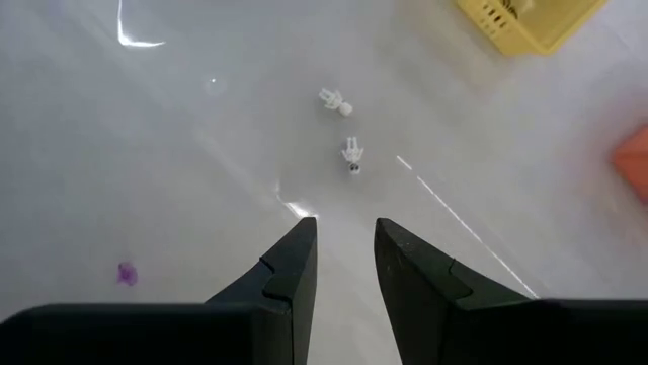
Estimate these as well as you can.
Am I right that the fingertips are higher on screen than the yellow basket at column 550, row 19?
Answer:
no
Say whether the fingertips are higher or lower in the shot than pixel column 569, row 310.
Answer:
higher
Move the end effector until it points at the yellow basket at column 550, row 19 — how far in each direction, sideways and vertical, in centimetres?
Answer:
right 20 cm; up 9 cm
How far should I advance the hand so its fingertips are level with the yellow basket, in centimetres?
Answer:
23 cm
